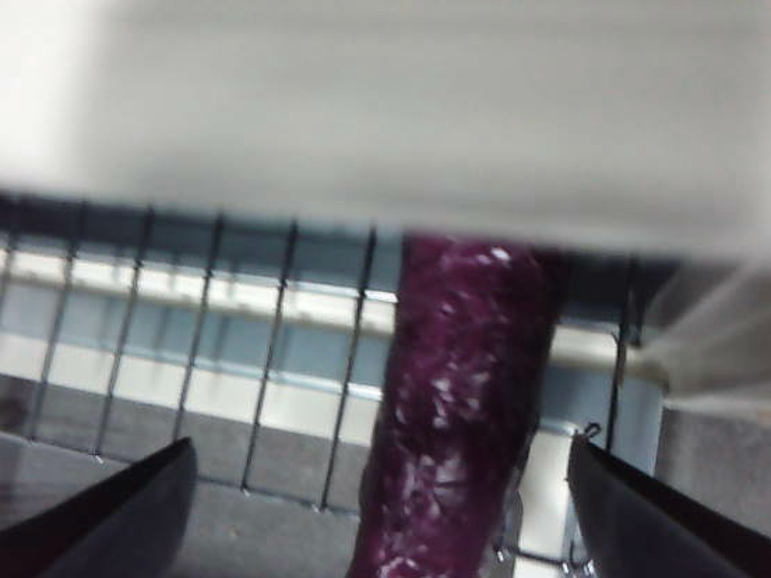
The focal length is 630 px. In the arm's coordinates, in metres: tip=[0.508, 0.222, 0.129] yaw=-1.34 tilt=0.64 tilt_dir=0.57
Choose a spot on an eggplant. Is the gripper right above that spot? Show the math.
Eggplant: at (454, 446)
Where the gripper would land: (389, 454)
Offset right in the picture: about 0.015 m
Offset up in the picture: about 0.001 m
Picture right, in the arm's axes = (cos(yaw), sin(yaw)) = (cos(-1.34), sin(-1.34)) = (0.229, -0.973)
Picture up, in the arm's axes = (-sin(yaw), cos(yaw)) = (0.973, 0.229)
Move = offset right * picture right + offset up * picture up = 0.015 * (0.229, -0.973) + 0.001 * (0.973, 0.229) = (0.004, -0.014) m
New position = tip + move = (0.508, 0.222) + (0.004, -0.014) = (0.512, 0.208) m
Distance to move = sqrt(0.004^2 + (-0.014)^2) = 0.015 m
Lined up (within 0.02 m)? 0.015 < 0.02, so yes
